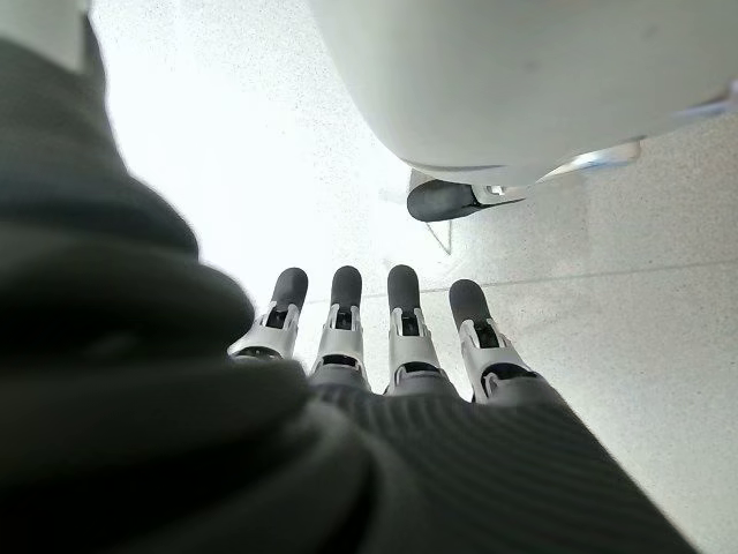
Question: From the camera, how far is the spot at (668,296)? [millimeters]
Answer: 436mm.

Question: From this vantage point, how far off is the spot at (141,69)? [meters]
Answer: 0.554m.

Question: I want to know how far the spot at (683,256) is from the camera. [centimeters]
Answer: 42.7cm.

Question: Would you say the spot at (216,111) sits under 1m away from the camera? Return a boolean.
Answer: True

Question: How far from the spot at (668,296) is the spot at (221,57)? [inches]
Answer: 28.1in.

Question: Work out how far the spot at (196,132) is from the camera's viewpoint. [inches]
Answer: 21.6in.

